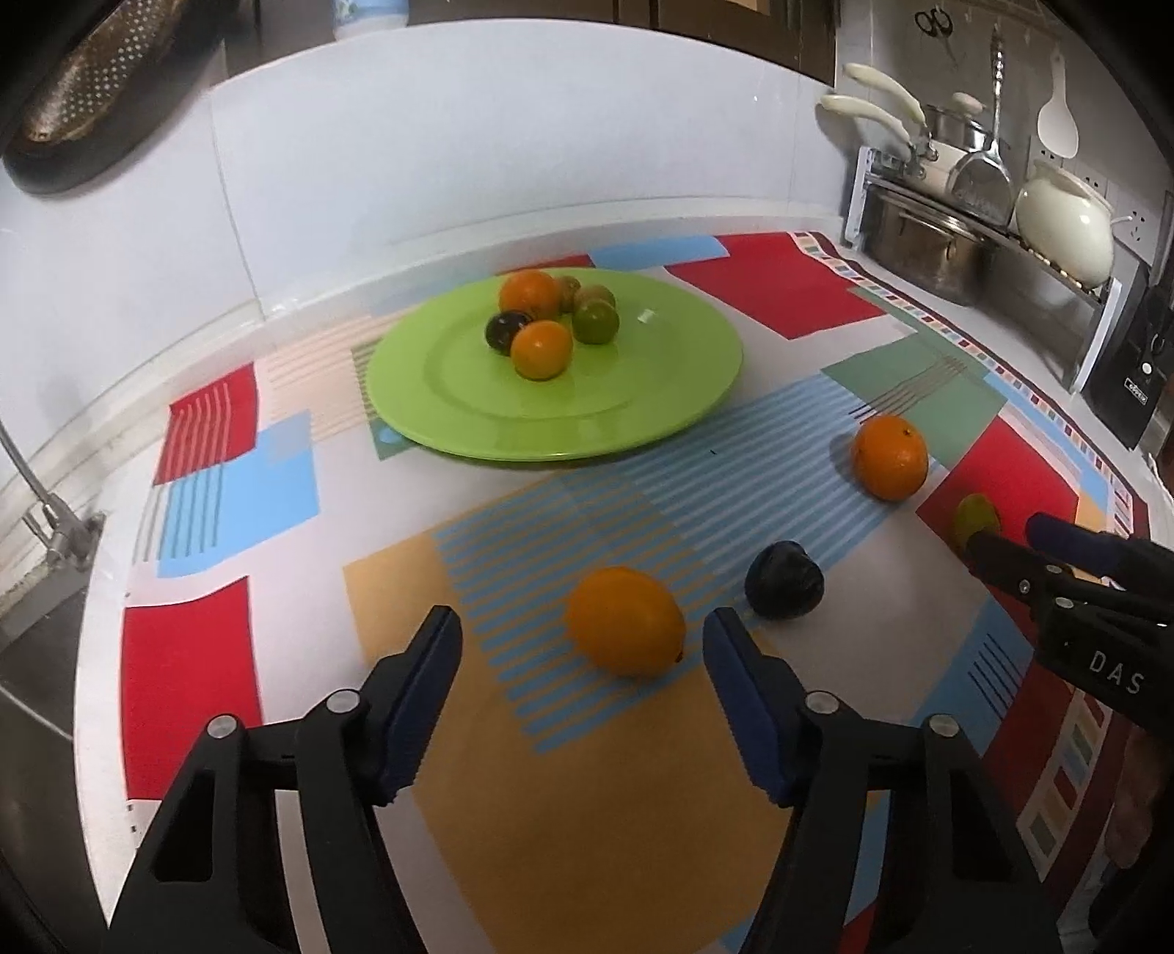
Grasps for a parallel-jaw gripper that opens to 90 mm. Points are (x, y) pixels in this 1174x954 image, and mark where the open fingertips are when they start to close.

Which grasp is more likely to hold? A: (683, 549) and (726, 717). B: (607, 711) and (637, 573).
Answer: B

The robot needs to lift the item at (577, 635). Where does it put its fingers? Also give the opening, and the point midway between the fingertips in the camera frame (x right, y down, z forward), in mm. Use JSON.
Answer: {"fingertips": [[605, 733], [627, 553]], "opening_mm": 66, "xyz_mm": [12, 45, 141]}

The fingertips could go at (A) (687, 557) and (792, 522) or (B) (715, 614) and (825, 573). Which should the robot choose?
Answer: B

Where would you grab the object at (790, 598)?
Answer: [[721, 560], [833, 632]]

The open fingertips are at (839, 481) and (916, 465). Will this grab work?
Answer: Yes

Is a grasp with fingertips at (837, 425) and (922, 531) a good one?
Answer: Yes

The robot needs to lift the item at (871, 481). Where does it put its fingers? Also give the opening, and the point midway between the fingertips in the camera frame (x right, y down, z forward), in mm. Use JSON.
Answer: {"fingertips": [[831, 440], [932, 509]], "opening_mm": 64, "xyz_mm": [148, -12, 185]}

